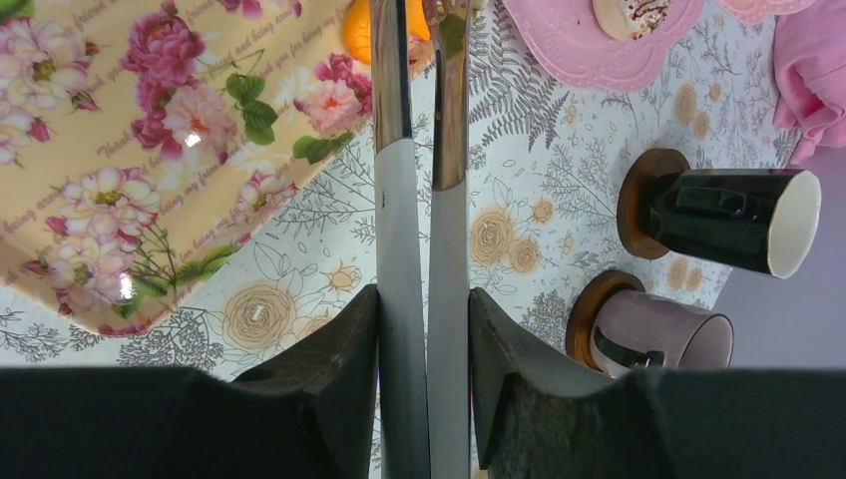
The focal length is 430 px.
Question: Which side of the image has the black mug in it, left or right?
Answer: right

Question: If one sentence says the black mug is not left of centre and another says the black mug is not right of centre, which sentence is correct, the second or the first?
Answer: the first

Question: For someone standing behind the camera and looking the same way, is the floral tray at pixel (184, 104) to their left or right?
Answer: left

